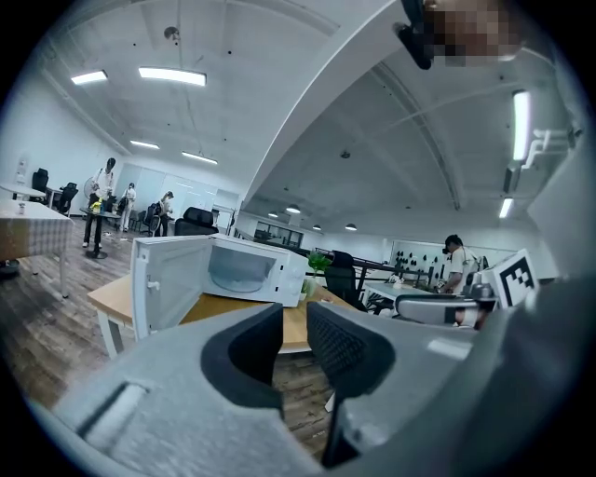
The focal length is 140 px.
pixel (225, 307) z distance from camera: 473 millimeters
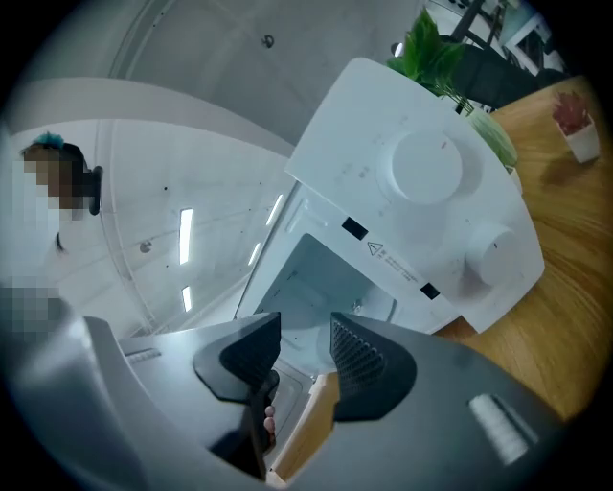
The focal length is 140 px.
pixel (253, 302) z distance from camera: 225 millimeters
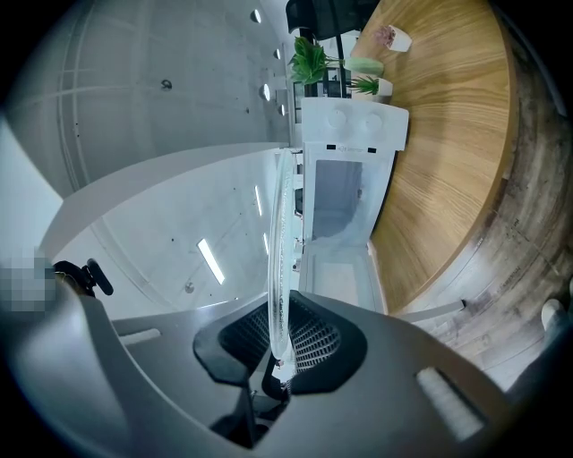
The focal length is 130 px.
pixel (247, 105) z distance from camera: 2932 millimeters
